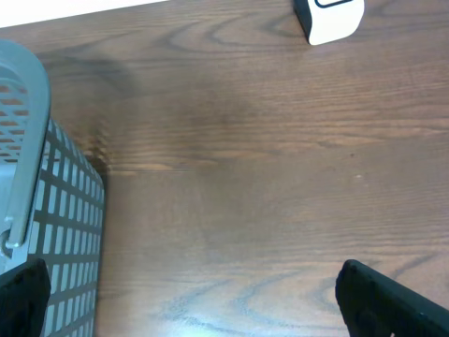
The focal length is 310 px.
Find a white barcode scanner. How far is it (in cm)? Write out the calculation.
Pixel: (330, 18)
Edge pixels: (300, 22), (359, 22)
Size in the image = 359 - 300 = 59 px
Physical size: about 9.6 cm
Distance = focal length * physical size / size in the image = 310 * 9.6 / 59 = 50.4 cm
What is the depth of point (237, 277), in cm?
45.0
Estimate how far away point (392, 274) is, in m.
0.432
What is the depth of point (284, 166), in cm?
49.0
